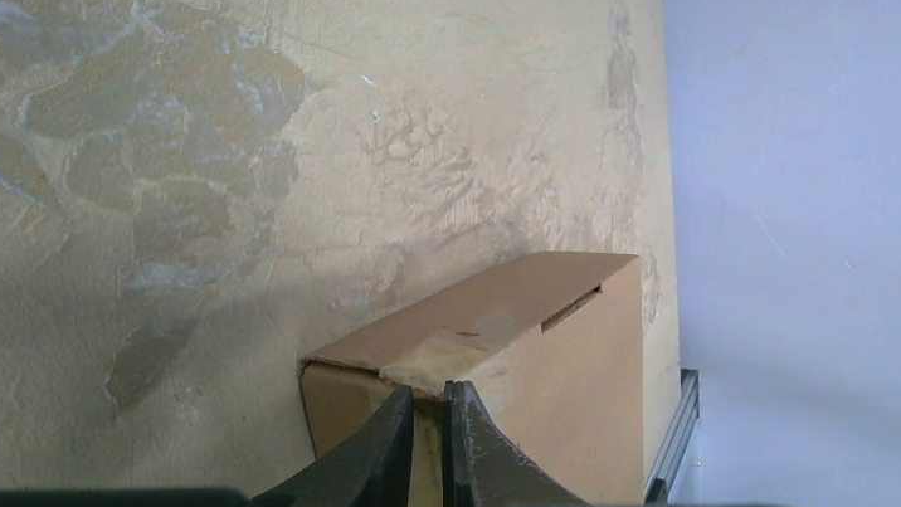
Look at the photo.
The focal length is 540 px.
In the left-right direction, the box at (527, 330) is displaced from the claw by three centimetres to the right.
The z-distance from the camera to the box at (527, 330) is nineteen centimetres.
